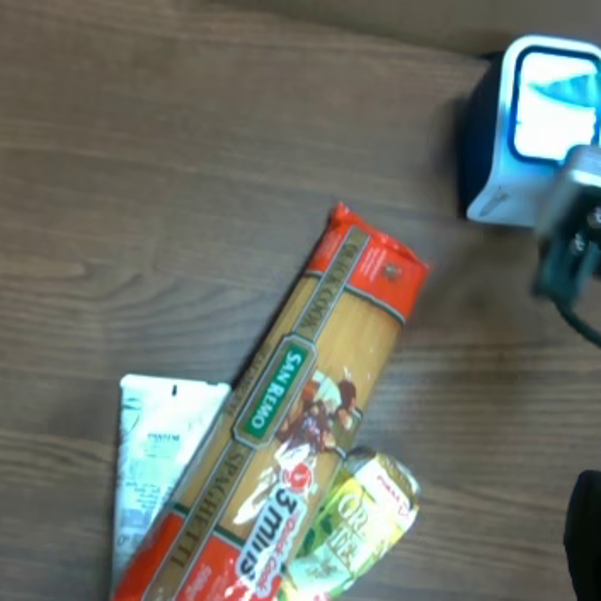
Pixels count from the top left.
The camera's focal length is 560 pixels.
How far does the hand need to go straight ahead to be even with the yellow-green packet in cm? about 17.8 centimeters
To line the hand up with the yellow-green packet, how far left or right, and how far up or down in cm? right by 6.0 centimeters, down by 19.4 centimeters
